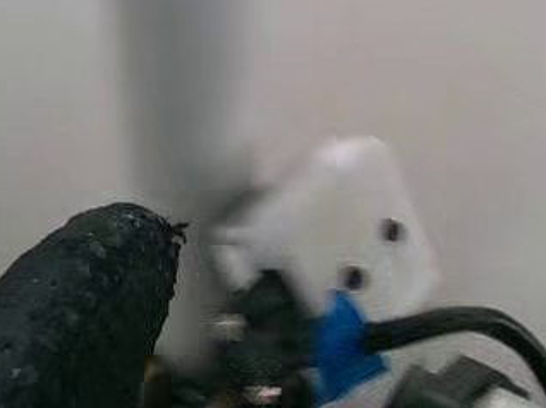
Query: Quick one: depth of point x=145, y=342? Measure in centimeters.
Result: 9.1 cm
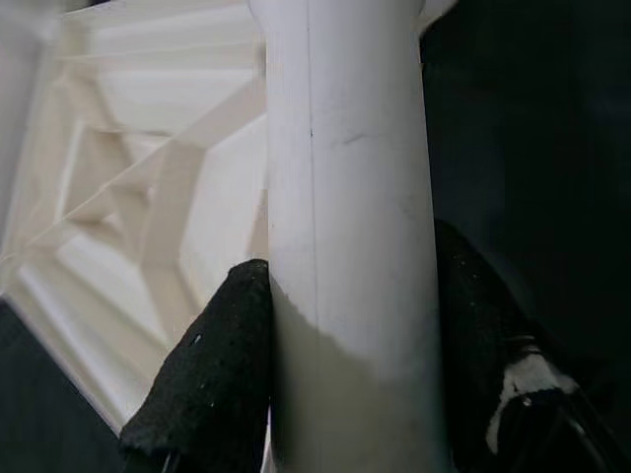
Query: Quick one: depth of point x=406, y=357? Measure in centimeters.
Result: 6.9 cm
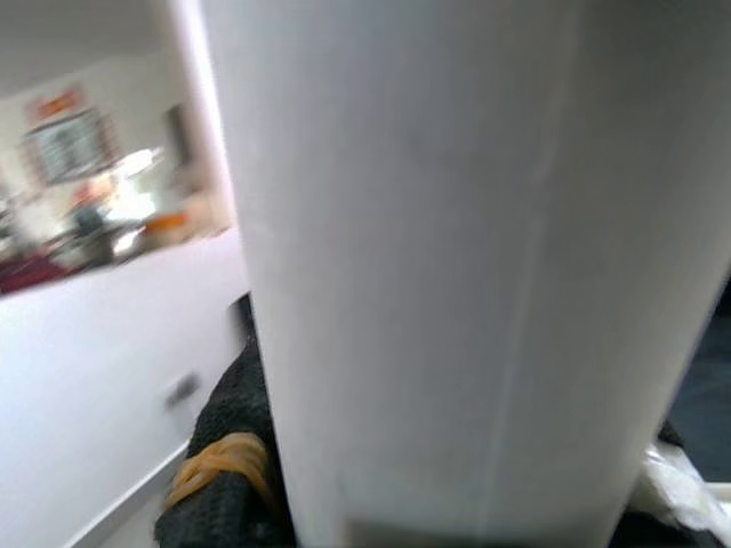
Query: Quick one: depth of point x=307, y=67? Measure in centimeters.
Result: 4.5 cm
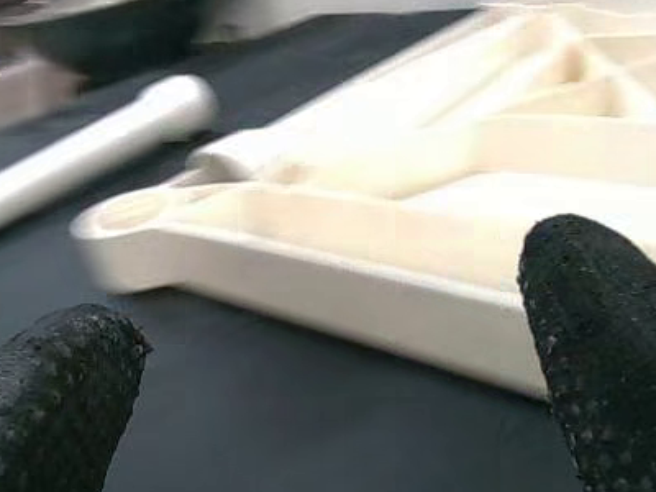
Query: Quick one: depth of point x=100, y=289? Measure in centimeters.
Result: 34.9 cm
